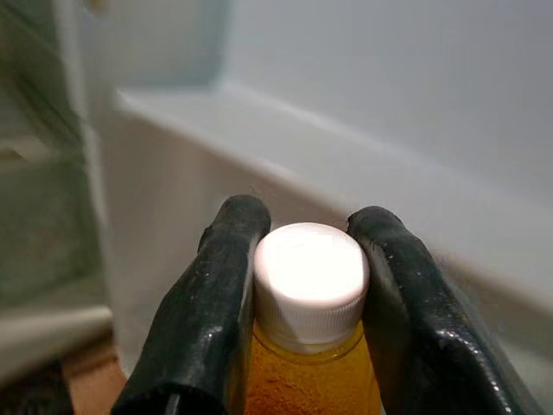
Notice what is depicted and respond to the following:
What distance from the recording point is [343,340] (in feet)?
0.253

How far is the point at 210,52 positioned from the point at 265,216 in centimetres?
16.7

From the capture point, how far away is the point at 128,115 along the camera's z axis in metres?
0.212

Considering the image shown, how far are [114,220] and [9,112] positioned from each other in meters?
0.256

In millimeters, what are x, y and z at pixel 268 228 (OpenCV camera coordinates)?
(-2, 6, 93)

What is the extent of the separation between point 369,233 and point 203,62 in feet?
0.598

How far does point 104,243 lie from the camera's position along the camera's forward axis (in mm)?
262

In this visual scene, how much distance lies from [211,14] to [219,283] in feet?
0.647

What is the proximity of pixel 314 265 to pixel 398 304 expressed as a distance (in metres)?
0.020

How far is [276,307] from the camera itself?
7.2cm

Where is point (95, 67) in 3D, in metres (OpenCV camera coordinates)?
(-0.098, -0.076, 0.186)

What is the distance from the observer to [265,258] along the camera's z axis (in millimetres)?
77

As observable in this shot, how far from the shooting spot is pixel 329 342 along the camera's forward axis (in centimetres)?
7.6

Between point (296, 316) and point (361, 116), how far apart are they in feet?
0.469

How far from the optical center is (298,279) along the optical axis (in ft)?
0.238

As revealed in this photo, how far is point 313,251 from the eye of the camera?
0.262 ft

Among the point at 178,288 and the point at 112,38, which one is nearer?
the point at 178,288

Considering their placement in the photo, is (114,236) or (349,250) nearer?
(349,250)

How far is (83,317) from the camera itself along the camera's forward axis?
18.44 inches

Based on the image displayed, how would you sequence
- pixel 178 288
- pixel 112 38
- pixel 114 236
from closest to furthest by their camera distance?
1. pixel 178 288
2. pixel 112 38
3. pixel 114 236

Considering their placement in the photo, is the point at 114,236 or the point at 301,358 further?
the point at 114,236

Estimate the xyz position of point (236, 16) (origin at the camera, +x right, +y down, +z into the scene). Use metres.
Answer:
(-0.024, -0.115, 0.206)

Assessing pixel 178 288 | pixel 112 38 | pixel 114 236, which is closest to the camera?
pixel 178 288
